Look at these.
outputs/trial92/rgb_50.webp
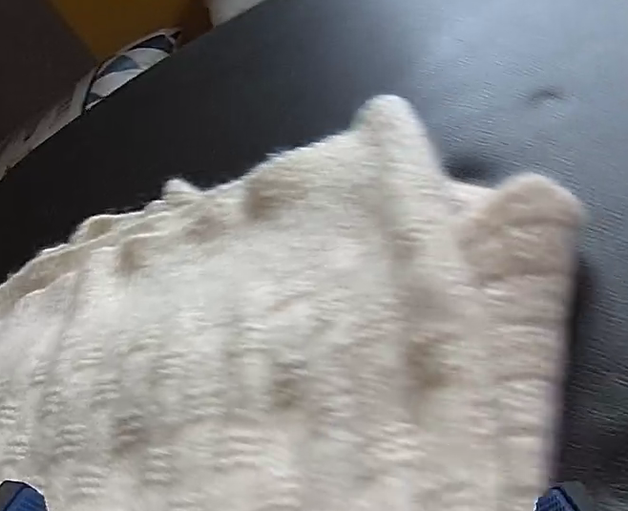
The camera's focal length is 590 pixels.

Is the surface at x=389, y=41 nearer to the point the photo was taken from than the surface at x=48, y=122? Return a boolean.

True

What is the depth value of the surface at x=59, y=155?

About 55.6 cm

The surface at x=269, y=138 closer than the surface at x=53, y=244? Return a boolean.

True

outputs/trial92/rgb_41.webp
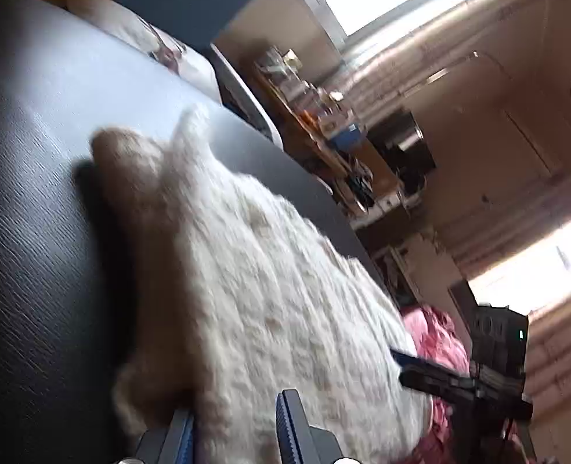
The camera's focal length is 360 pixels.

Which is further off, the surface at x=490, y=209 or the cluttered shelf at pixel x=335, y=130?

The surface at x=490, y=209

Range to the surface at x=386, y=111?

About 234.4 cm

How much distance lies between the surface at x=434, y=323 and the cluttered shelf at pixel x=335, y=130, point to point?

About 129.2 cm

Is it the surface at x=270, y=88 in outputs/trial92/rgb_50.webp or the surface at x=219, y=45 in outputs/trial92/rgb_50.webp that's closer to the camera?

The surface at x=270, y=88 in outputs/trial92/rgb_50.webp

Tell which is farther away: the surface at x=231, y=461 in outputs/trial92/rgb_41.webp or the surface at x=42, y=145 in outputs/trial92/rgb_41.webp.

The surface at x=42, y=145 in outputs/trial92/rgb_41.webp

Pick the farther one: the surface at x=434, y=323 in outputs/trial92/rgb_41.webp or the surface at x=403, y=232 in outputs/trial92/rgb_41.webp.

The surface at x=403, y=232 in outputs/trial92/rgb_41.webp

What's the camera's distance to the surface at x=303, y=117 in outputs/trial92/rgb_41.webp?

About 150.1 cm

